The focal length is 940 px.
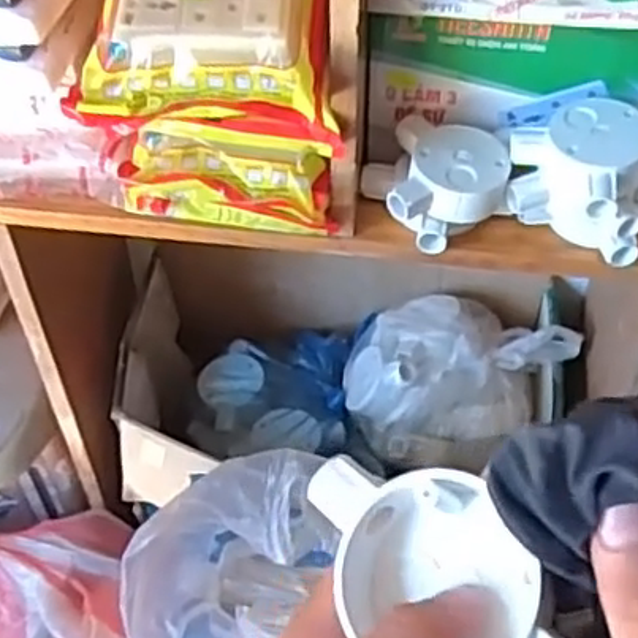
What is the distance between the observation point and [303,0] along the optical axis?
54.6 cm

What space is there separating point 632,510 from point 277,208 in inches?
15.52

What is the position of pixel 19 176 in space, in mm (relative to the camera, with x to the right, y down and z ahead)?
(-213, -102, 676)

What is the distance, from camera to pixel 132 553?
622 mm

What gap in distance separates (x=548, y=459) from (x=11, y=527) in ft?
2.867

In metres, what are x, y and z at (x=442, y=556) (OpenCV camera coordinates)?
(0.041, 0.079, 0.314)

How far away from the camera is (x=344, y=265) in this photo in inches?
38.57

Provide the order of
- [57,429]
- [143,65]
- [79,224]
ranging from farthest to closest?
[57,429] → [79,224] → [143,65]

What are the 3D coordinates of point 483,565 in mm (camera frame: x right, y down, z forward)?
(54, 81, 308)

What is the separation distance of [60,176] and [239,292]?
1.111 feet

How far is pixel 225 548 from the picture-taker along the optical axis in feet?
2.231

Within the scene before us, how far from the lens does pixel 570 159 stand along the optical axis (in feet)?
1.938

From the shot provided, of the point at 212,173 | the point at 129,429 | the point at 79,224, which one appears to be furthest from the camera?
the point at 129,429

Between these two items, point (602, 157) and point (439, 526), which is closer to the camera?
point (439, 526)

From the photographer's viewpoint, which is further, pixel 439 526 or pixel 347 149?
pixel 347 149

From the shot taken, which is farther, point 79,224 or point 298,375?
point 298,375

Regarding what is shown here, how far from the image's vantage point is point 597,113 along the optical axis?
603 millimetres

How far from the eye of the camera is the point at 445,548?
12.36 inches

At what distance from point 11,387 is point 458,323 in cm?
41.7

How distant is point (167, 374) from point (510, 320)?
0.348 metres

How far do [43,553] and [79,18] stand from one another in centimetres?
54.6

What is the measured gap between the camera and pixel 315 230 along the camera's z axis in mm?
641

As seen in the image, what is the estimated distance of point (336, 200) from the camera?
62.5 cm
